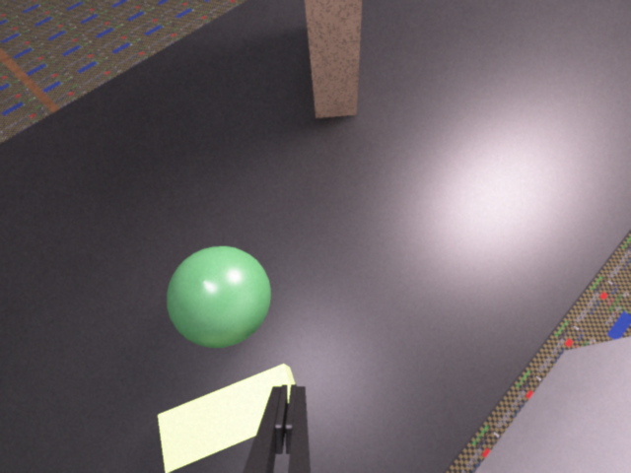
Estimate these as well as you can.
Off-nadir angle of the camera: 27 degrees
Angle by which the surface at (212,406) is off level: 0 degrees
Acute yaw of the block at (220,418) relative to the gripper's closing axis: 21 degrees
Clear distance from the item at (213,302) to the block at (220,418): 2.5 cm
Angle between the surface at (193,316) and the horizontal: 37 degrees
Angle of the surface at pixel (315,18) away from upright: 0 degrees
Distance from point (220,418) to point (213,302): 8.0 cm
